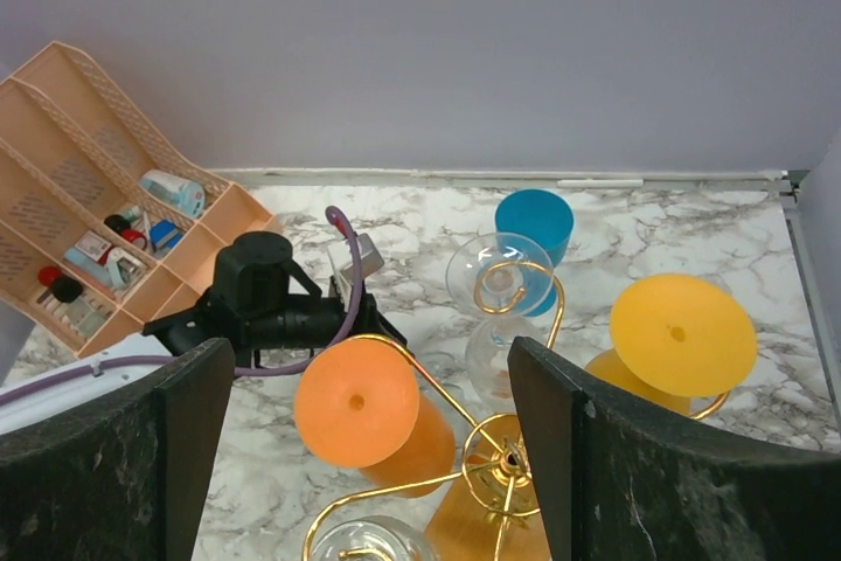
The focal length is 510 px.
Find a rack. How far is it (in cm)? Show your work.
Position in the image: (35, 164)
Edges: (0, 298), (151, 123)
Size in the image = sqrt((151 - 0)**2 + (298 - 123)**2) = 231 px
Physical size ~ 35.2 cm
Distance from the camera = focal length * physical size / size in the image = 510 * 35.2 / 231 = 77.7 cm
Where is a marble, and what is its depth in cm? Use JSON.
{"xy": [709, 234], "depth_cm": 68.3}
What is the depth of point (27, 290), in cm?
81.6
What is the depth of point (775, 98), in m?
0.63
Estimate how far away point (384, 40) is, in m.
0.65
